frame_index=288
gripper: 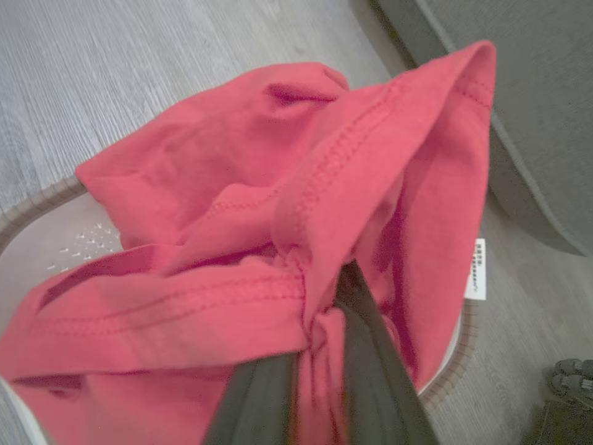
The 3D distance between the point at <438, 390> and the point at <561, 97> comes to 11 inches.
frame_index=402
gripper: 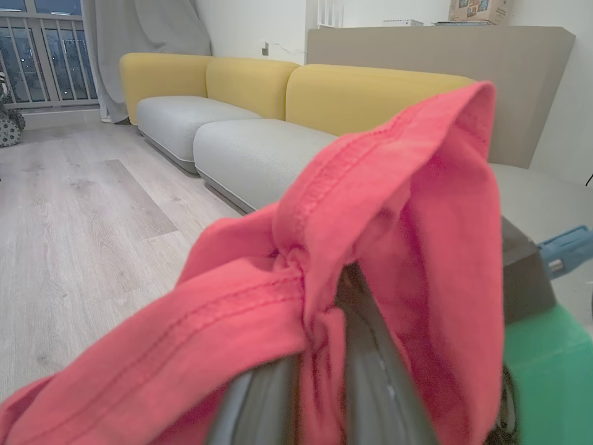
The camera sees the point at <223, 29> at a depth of 115 inches.
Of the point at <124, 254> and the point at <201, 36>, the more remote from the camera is the point at <201, 36>.
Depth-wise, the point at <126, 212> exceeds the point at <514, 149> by 12 inches.
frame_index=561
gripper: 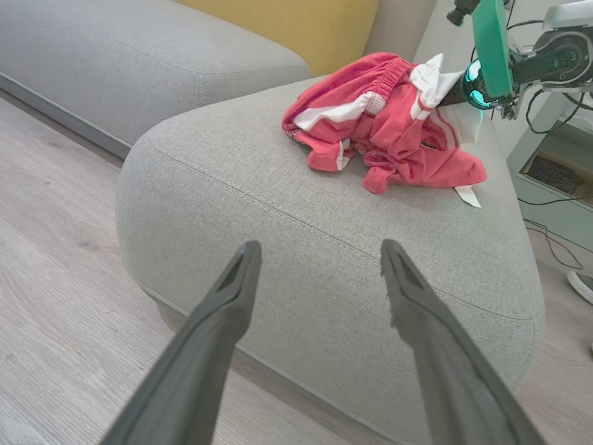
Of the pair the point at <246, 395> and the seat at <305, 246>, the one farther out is the point at <246, 395>.
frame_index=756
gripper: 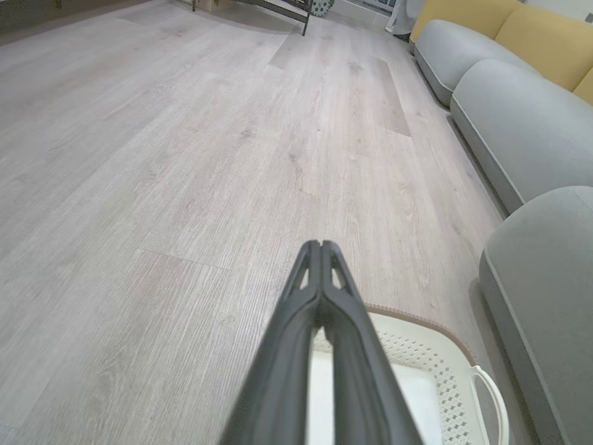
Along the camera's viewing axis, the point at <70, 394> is 17 inches out.
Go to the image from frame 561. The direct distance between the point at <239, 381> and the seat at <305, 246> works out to 13 inches.
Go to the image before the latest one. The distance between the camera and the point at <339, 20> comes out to 37 inches.
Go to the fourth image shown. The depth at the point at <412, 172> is 43 inches.
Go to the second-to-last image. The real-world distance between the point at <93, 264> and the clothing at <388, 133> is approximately 24 inches.
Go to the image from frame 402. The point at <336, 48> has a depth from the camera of 72 inches.
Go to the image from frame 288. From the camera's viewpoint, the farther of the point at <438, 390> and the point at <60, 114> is the point at <60, 114>.
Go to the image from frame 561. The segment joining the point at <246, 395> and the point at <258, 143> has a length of 16 inches.
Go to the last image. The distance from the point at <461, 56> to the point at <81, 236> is 75 inches.
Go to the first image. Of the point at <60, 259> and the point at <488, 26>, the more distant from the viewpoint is the point at <488, 26>.
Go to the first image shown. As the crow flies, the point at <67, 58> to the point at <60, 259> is 12 inches.
